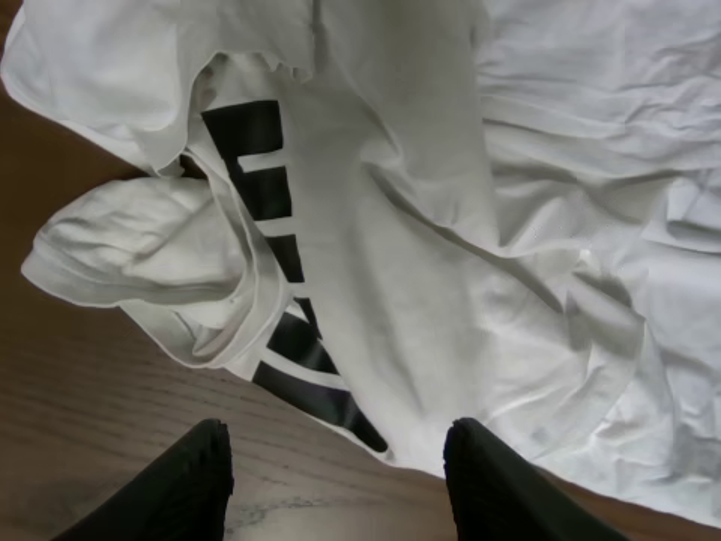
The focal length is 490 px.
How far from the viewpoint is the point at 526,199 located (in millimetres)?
271

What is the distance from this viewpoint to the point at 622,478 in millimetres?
287

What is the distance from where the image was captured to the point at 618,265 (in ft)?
0.927

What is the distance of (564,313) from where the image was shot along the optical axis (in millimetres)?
269

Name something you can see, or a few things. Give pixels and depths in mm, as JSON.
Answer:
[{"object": "bunched sleeve", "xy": [141, 248], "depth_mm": 237}]

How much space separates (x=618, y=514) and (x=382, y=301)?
0.202 m

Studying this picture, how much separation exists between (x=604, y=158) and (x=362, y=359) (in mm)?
179

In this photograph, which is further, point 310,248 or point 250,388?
point 250,388

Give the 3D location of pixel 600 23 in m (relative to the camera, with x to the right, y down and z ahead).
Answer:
(0.135, -0.139, 0.278)

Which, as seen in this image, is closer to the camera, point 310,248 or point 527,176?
point 310,248

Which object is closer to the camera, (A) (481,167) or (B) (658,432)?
(A) (481,167)

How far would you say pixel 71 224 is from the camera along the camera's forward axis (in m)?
0.233

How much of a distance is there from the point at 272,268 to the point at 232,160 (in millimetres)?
57

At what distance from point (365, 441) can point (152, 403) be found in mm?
118

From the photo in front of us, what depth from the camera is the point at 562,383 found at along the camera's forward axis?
265mm

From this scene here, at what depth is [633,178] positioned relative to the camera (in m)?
0.284

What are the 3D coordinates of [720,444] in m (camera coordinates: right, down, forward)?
(0.217, 0.105, 0.301)

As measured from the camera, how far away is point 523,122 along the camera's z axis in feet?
0.911
